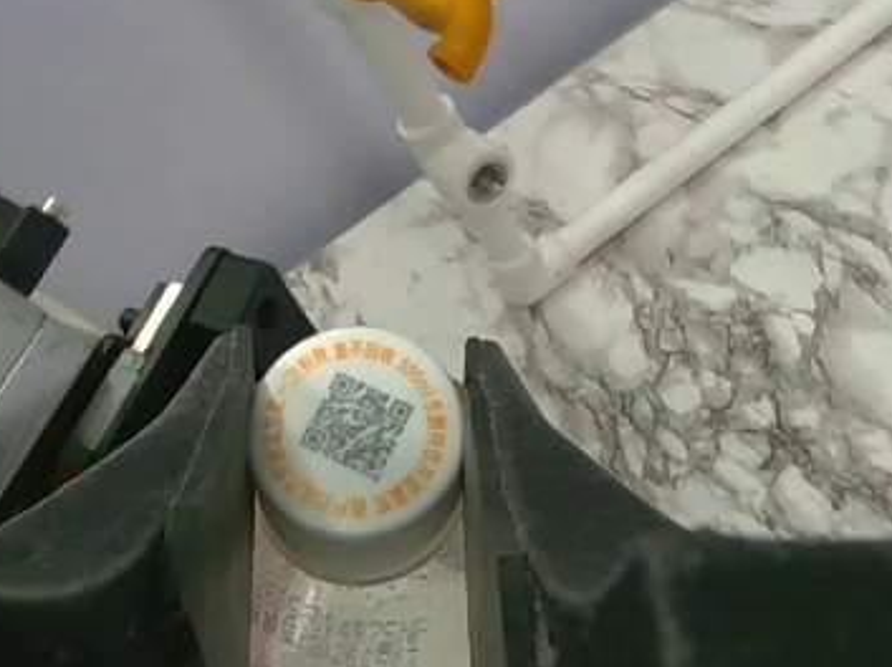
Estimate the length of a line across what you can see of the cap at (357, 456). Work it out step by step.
Physical size ≈ 3.4 cm
Endpoints: (357, 329), (357, 584)
Apparent size = 584 - 329 = 255 px
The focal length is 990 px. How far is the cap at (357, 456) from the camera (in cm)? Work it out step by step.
Distance from the camera = focal length × physical size / apparent size = 990 × 3.4 / 255 = 13.2 cm
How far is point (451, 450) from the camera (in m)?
0.128
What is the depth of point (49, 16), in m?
0.629
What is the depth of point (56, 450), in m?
0.201
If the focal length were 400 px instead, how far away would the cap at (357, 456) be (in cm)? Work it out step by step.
Distance from the camera = focal length × physical size / apparent size = 400 × 3.4 / 255 = 5.3 cm
